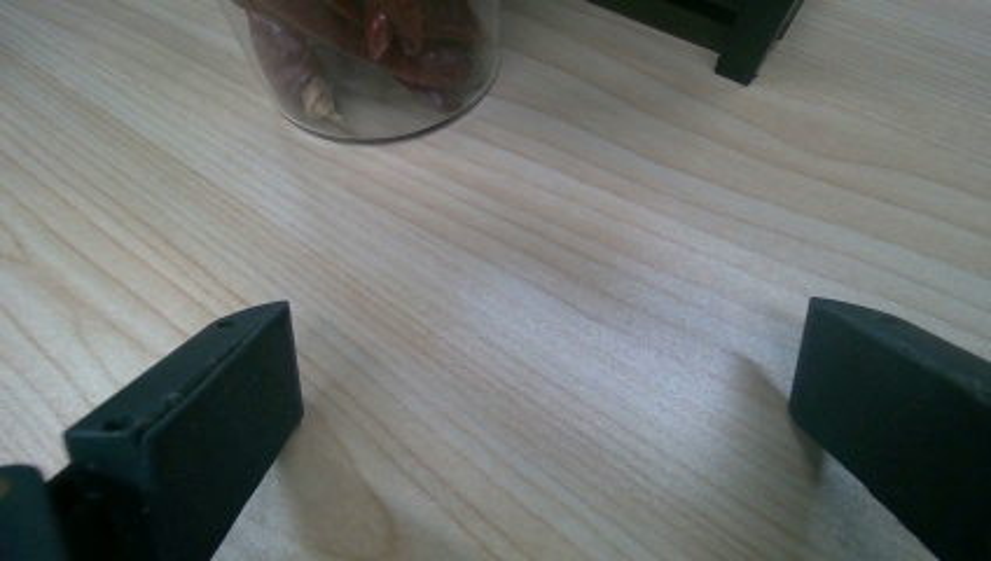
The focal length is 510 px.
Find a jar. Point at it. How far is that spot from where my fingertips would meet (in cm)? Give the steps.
Where the fingertips would meet: at (534, 310), depth ≈ 11.2 cm
Jar: at (377, 68), depth ≈ 10.9 cm
Ahead = object depth − fingertip depth = 10.9 − 11.2 = -0.3 cm
Right of the fingertips ≈ -3.4 cm
Down from the fingertips ≈ -5.2 cm
Straight-line distance = √(ahead² + right² + down²) = √((-0.3)² + (-3.4)² + (-5.2)²) = 6.2 cm
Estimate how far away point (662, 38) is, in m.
0.14
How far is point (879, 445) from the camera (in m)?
0.07
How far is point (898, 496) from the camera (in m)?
0.07
